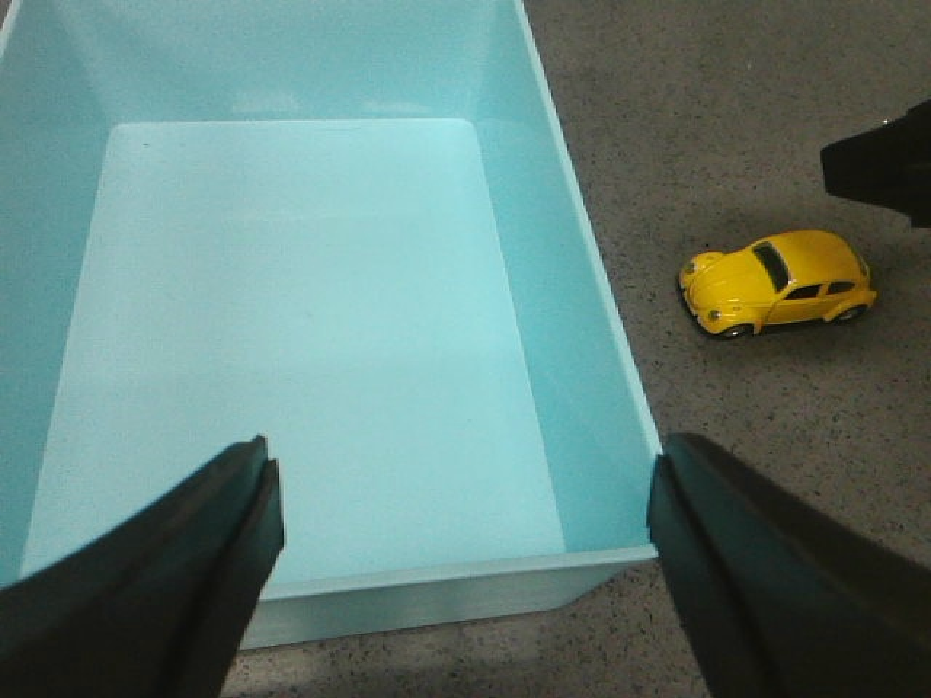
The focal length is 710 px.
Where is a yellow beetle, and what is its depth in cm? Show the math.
Location: (796, 275)
Endpoints: (683, 296), (867, 268)
Size in pixels = √((867 - 683)² + (296 - 268)²) = 186 px
Physical size ≈ 9.2 cm
Depth = focal length · physical size / size in pixels = 710 · 9.2 / 186 = 35.1 cm
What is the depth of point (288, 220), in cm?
39.0
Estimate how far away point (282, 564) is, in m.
0.289
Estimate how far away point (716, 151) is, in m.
0.460
